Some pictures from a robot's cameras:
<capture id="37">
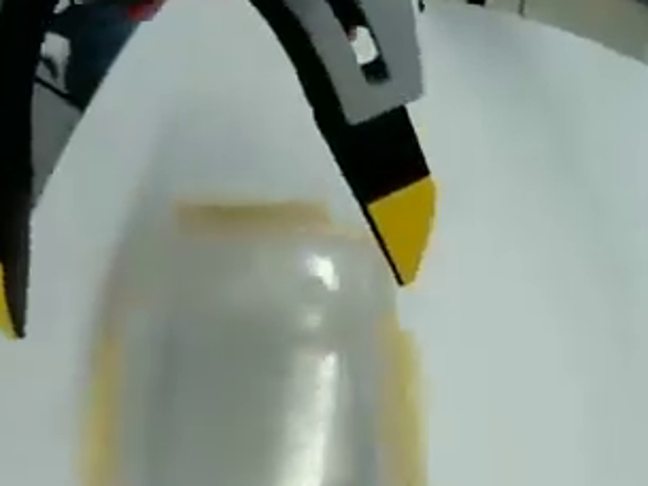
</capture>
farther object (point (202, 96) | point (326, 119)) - point (202, 96)
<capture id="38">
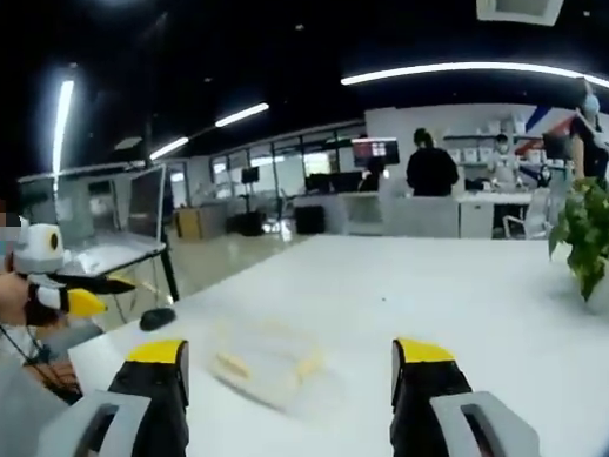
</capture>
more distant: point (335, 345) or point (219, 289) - point (219, 289)
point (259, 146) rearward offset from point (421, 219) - 157.4 inches
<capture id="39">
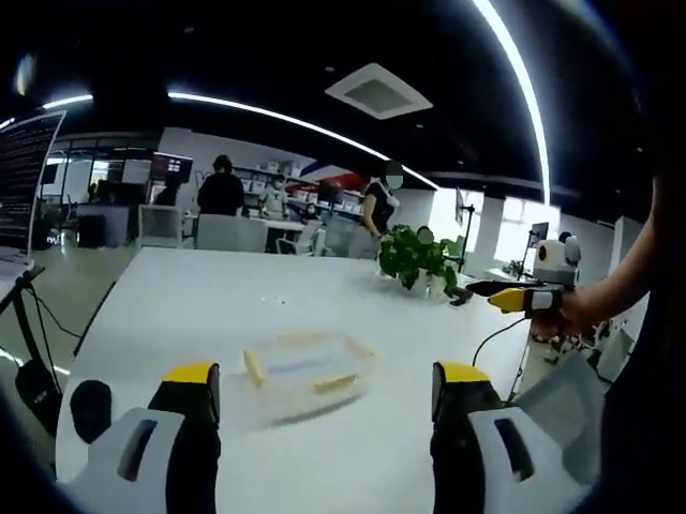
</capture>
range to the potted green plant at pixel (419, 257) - 33.9 inches
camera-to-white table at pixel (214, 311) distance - 19.0 inches
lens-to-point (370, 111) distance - 104.8 inches
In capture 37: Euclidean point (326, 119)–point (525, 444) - 7.9 inches
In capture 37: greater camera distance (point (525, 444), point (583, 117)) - point (583, 117)
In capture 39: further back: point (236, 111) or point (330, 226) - point (236, 111)
